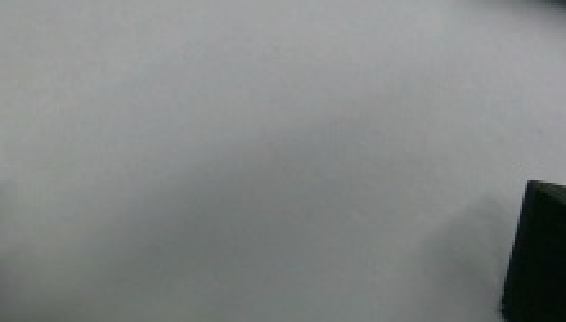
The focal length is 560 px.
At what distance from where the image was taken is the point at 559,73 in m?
0.13

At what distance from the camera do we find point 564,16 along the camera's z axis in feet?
0.45

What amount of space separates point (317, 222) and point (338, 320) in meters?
0.02

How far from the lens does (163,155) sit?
0.11 metres

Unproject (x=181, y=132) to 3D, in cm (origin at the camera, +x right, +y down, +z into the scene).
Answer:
(-2.1, -0.6, 11.2)

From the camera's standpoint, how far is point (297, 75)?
0.399ft

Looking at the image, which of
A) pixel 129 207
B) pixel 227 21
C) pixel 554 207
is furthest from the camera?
pixel 227 21

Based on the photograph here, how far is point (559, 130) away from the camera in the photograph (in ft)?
0.40

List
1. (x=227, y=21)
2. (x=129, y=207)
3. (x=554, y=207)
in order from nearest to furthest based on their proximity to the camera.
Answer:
(x=554, y=207)
(x=129, y=207)
(x=227, y=21)

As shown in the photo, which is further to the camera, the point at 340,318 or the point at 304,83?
the point at 304,83

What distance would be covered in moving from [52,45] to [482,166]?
0.09 metres

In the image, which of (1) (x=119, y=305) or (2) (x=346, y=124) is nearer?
(1) (x=119, y=305)

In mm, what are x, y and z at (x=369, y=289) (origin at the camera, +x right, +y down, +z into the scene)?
(15, 23, 103)

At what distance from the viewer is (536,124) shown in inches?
4.85

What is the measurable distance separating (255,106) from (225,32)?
20 millimetres

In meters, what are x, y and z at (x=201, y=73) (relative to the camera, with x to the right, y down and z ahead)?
(-0.018, -0.019, 0.119)

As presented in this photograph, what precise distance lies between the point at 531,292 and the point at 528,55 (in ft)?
0.21

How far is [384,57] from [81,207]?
0.235ft

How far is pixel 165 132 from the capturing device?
0.11 metres

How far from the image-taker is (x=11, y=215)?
0.10 meters

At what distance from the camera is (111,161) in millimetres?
107

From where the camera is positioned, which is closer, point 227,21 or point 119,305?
point 119,305

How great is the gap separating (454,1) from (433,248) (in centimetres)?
6.0
